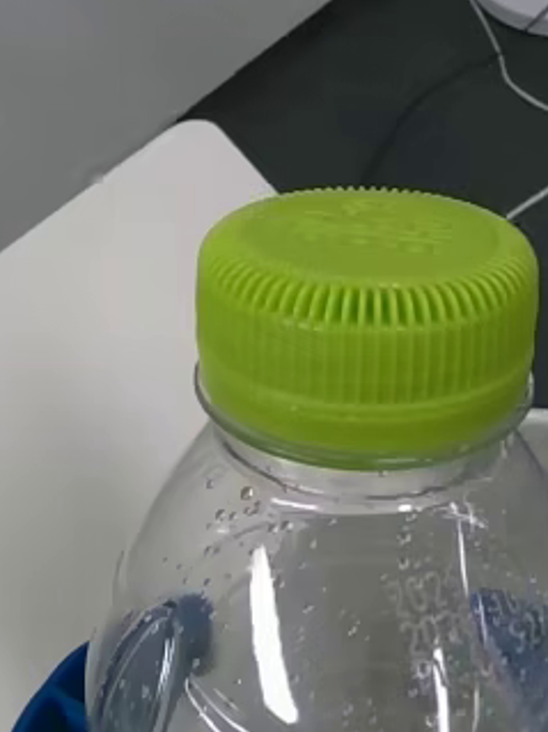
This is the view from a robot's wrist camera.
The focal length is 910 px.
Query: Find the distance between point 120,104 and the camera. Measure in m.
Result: 1.784 meters
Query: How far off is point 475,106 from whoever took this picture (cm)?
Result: 163.3 centimeters
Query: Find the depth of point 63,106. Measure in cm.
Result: 171.8 centimeters
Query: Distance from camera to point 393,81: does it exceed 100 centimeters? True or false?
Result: True
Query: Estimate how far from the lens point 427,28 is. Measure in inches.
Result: 69.5 inches
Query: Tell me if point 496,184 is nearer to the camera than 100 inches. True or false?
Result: True
